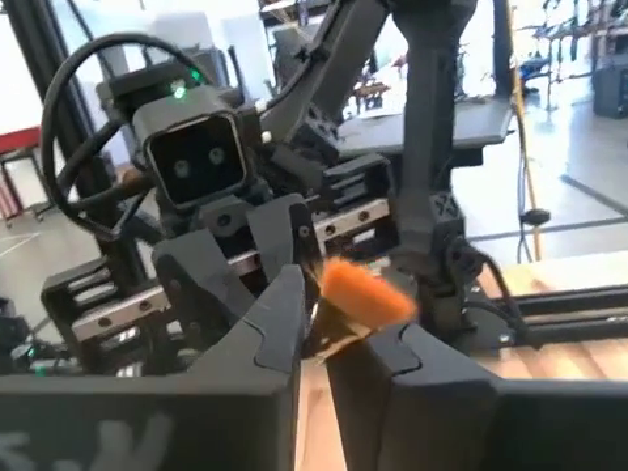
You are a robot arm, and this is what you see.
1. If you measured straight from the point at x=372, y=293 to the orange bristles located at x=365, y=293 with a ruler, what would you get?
1 millimeter
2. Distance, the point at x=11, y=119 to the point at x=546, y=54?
5912 millimeters
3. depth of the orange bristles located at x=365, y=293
74 millimeters
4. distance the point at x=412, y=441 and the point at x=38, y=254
4325 millimeters
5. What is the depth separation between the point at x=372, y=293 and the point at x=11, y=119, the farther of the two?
4389 millimeters
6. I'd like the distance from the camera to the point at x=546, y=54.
4723 millimeters
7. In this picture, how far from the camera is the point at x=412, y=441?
54 millimeters
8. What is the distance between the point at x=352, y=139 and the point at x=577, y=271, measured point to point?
566 millimeters
